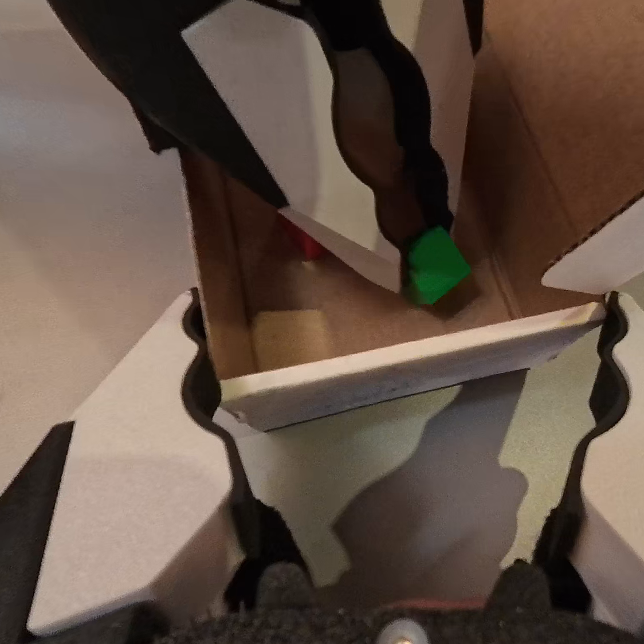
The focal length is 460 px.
Which is closer to the camera if you compare the spot at column 625, row 321 and the spot at column 127, row 571? Use a full sentence.
=> Between the spot at column 625, row 321 and the spot at column 127, row 571, the one that comes first in depth is the spot at column 127, row 571.
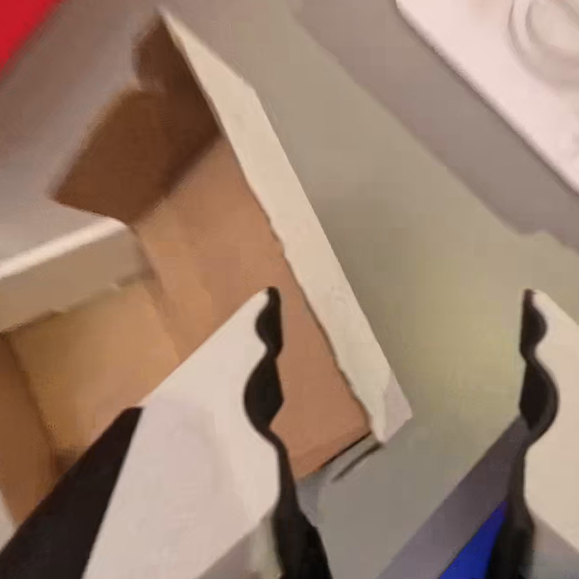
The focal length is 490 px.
Which is closer to the camera if you compare the spot at column 214, row 540 and the spot at column 572, row 147? Use a full sentence.
=> Between the spot at column 214, row 540 and the spot at column 572, row 147, the one that comes first in depth is the spot at column 214, row 540.
